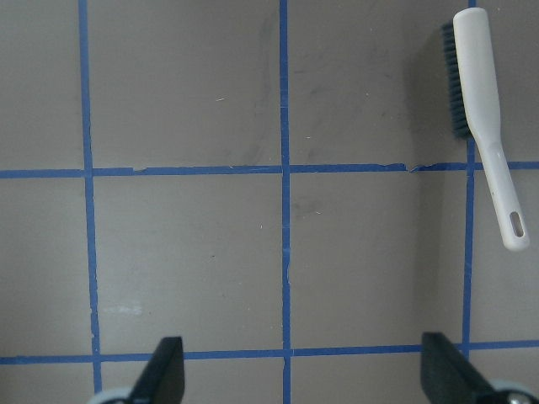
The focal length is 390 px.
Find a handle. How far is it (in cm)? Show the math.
Position in the image: (515, 239)
Edges: (491, 143), (518, 250)
Apparent size = √((518 - 491)² + (250 - 143)²) = 110 px
Physical size ≈ 12.1 cm
Depth = focal length · physical size / apparent size = 390 · 12.1 / 110 = 42.9 cm
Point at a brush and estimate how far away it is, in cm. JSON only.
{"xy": [474, 101], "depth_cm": 44.0}
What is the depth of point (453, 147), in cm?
49.7
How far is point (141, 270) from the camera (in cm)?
49.4
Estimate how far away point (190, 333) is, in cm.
50.3
